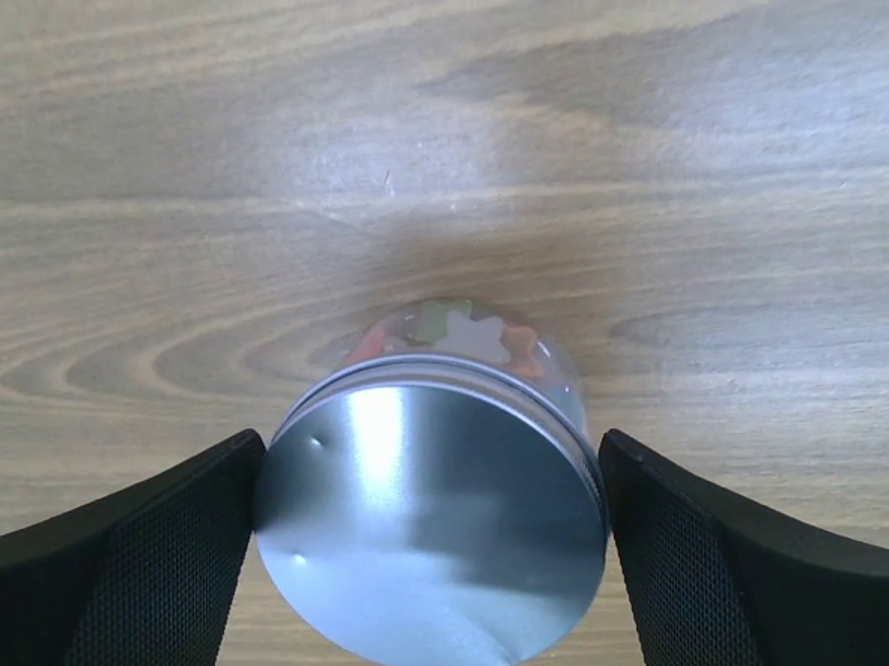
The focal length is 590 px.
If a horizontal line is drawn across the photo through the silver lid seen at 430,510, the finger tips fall above it.
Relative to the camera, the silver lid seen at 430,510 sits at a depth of 11.6 cm.
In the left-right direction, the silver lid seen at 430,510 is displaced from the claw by 0.2 cm to the right.
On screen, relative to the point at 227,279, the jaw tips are lower.
